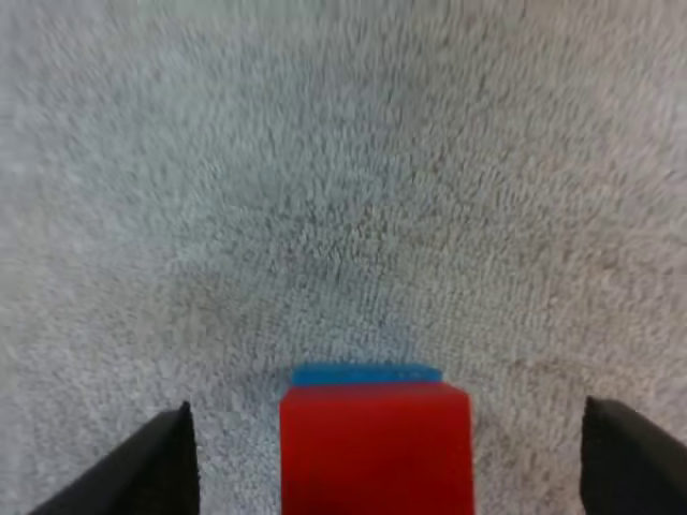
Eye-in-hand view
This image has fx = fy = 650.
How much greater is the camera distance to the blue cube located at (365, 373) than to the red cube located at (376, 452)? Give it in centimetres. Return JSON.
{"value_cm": 4.2}
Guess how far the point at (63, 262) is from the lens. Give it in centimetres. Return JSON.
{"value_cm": 21.0}
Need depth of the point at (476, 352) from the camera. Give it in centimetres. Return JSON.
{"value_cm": 21.4}
